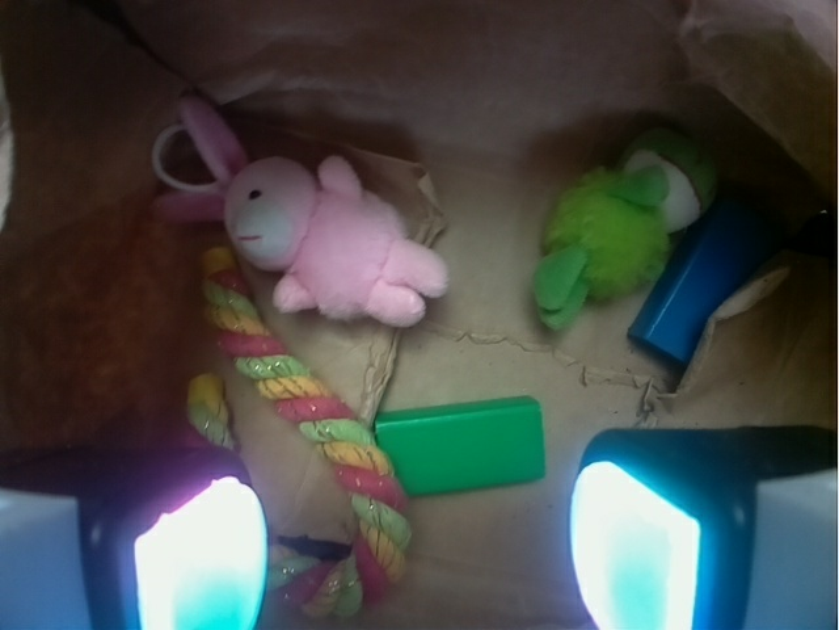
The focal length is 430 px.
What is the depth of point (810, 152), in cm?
10.7
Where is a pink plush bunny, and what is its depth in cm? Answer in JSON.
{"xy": [328, 250], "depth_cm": 14.5}
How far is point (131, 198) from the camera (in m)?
0.146
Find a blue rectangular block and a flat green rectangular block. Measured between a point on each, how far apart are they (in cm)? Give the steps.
Blue rectangular block: at (695, 282), depth ≈ 15.8 cm
Flat green rectangular block: at (462, 444), depth ≈ 16.5 cm
Difference across the image ≈ 10.7 cm
Depth difference = 16.5 − 15.8 = 0.7 cm
Total distance = √(difference across the image² + depth difference²) = √(10.7² + 0.7²) = 10.7 cm
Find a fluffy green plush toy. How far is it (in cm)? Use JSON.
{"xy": [616, 236], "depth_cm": 14.0}
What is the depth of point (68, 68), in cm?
10.1
